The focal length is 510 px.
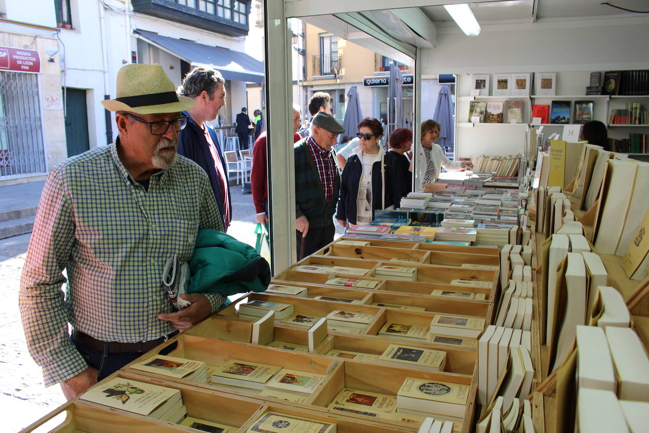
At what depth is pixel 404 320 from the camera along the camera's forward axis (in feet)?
6.54

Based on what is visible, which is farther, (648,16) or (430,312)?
(648,16)

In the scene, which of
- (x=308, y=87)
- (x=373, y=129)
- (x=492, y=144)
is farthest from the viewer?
(x=308, y=87)

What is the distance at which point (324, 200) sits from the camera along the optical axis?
4.10 m

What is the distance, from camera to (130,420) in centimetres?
128

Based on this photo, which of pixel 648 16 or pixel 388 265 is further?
pixel 648 16

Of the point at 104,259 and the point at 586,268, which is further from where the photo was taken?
the point at 104,259

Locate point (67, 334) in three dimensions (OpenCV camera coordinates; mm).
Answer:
(-861, 397, 1695)

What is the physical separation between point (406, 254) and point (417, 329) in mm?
920

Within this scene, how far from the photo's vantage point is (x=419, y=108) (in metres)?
6.71

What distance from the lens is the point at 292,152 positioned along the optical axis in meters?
3.12

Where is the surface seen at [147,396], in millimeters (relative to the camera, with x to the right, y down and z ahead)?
(-481, 488, 1373)

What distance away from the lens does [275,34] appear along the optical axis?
9.54 feet

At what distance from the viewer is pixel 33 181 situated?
37.1ft

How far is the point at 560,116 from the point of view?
8.08 metres

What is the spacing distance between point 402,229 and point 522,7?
145 inches

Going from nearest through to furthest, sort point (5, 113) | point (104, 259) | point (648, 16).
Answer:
point (104, 259), point (648, 16), point (5, 113)

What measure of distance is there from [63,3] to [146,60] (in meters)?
2.91

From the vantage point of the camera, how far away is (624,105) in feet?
25.8

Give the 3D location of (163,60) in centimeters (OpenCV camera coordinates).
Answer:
(-487, -471, 1530)

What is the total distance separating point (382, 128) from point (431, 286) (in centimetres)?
310

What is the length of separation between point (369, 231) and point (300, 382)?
185cm

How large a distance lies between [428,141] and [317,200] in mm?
3042
